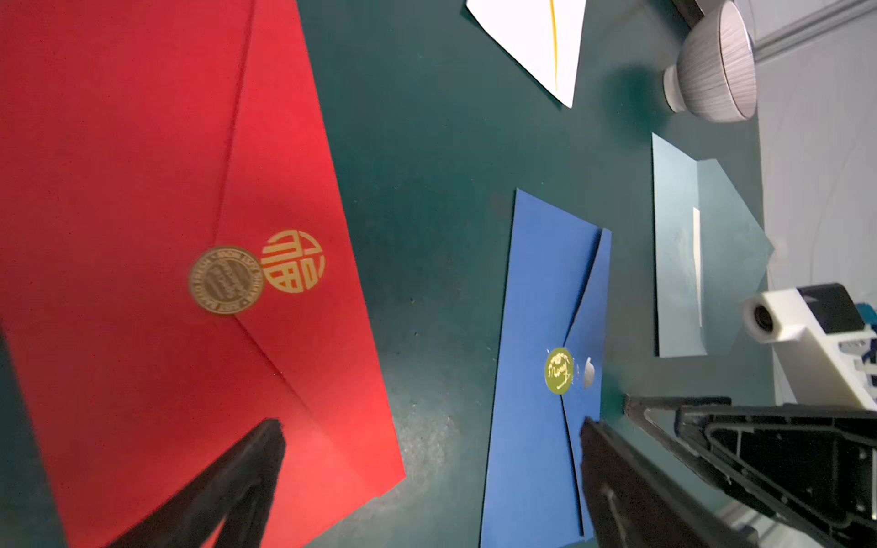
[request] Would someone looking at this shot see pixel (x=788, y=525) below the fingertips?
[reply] Yep.
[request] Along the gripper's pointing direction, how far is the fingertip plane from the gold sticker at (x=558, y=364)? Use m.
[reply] 0.106 m.
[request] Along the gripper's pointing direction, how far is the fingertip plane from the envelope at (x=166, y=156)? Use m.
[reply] 0.056 m.
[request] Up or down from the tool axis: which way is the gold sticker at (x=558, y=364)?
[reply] Down.
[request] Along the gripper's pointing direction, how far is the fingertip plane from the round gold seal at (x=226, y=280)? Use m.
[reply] 0.043 m.
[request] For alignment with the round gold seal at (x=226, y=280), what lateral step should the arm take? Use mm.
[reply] Left 81 mm.
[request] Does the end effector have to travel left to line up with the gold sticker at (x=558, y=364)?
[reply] Nope.
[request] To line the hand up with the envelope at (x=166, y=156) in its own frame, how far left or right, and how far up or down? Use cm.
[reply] Left 9.9 cm, up 7.0 cm.
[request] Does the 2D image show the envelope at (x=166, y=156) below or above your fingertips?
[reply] Above.
